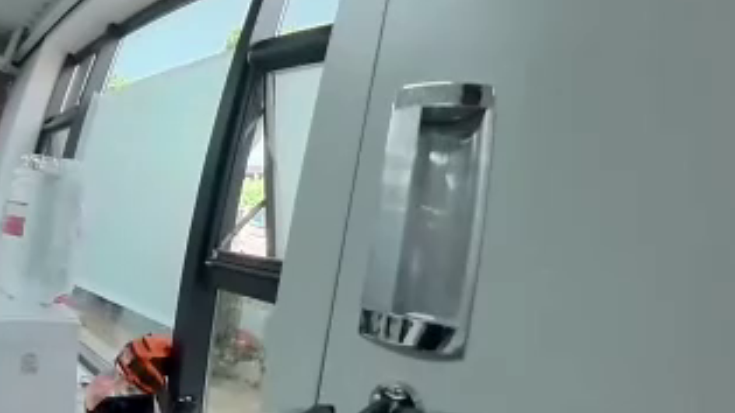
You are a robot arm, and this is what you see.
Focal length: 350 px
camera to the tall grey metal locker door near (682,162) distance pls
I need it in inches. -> Roughly 3.7 in.
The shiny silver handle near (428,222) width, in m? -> Roughly 0.040 m.
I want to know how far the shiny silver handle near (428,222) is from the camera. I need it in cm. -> Roughly 12.9 cm.
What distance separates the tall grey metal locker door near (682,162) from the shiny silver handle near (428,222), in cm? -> Roughly 9.2 cm.
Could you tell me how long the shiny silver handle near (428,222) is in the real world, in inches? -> Roughly 4.1 in.
